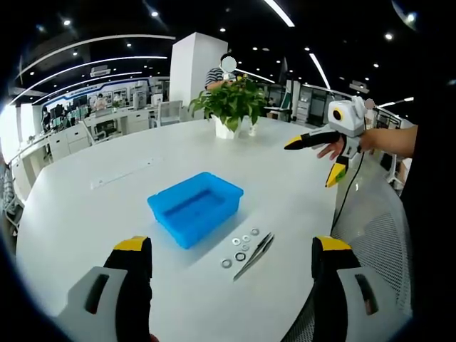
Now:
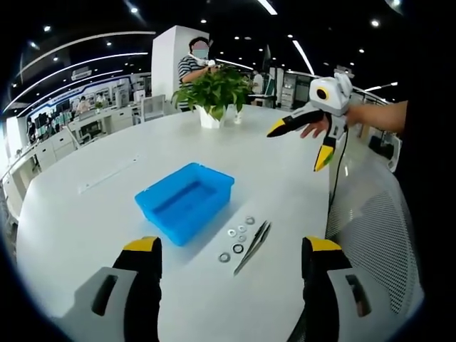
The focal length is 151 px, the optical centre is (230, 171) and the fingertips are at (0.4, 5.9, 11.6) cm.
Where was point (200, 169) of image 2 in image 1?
[212, 179]
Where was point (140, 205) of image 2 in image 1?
[151, 207]
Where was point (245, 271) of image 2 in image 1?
[245, 277]
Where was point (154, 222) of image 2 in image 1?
[164, 224]
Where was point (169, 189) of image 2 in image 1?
[180, 195]
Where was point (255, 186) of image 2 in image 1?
[263, 199]
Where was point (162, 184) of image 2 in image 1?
[174, 189]
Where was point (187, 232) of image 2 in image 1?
[194, 237]
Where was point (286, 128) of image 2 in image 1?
[302, 144]
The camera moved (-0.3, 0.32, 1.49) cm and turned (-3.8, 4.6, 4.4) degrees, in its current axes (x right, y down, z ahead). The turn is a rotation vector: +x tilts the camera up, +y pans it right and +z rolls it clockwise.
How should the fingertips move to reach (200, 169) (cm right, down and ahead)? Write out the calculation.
In image 1: (212, 179)
Lens distortion: small
Corrected for the turn = (212, 179) rotated by (3.8, -4.6, -4.4) degrees = (200, 171)
Disparity in y = 171 − 169 = 2 px, too small to triangulate
Depth by eye ≈ 34.5 cm
Right of the camera ≈ -7.0 cm
Down from the camera ≈ -0.4 cm
Offset = (right, down, depth) − fingertips = (-7.0, -0.4, 34.5) − (0.4, 5.9, 11.6) = (-7.4, -6.3, 22.9) cm
Between the fingers? no
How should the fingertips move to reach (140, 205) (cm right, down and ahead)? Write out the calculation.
In image 1: (151, 207)
Lens distortion: too large to triangulate
Depth by eye ≈ 22.3 cm
Right of the camera ≈ -15.8 cm
Down from the camera ≈ 5.9 cm
Offset = (right, down, depth) − fingertips = (-15.8, 5.9, 22.3) − (0.4, 5.9, 11.6) = (-16.2, 0.0, 10.7) cm
Between the fingers? no
